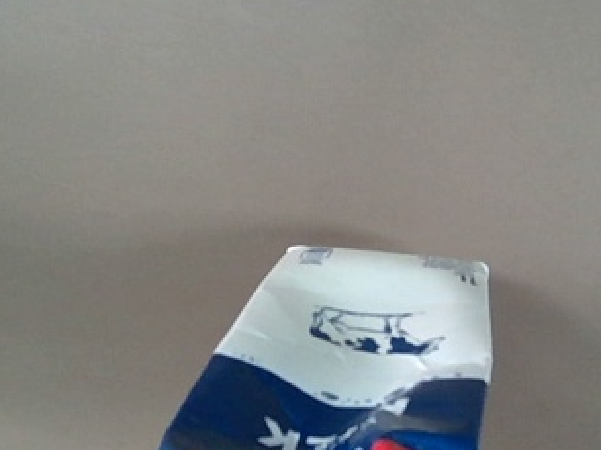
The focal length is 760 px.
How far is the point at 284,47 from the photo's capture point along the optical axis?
32.0 centimetres

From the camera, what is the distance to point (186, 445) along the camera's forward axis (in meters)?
0.149

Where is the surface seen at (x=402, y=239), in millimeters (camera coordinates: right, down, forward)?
(44, 7, 326)

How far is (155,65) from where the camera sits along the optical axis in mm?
328

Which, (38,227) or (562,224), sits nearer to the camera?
(562,224)

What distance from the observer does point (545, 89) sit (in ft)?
1.013

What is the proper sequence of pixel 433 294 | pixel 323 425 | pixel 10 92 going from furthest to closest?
pixel 10 92 → pixel 433 294 → pixel 323 425

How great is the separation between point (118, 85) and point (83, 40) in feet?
0.073

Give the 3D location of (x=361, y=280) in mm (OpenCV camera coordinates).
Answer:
(20, 18, 244)

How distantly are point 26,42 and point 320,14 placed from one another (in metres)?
0.122

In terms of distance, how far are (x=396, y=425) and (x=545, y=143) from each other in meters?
0.199

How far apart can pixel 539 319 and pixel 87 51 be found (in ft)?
0.729

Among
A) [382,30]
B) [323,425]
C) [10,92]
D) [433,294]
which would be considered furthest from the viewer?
[10,92]

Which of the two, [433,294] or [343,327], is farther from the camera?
[433,294]

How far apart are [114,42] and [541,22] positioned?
173 millimetres

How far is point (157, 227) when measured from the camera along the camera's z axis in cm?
34.0

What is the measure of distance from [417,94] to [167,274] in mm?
134

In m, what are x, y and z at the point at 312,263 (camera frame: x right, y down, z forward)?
(0.004, 0.014, 0.263)

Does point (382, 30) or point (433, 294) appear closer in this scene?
point (433, 294)

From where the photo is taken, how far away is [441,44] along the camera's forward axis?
0.311 meters

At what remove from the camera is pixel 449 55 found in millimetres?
312

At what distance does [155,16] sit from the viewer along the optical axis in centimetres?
32.5

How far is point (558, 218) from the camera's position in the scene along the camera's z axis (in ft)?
1.037
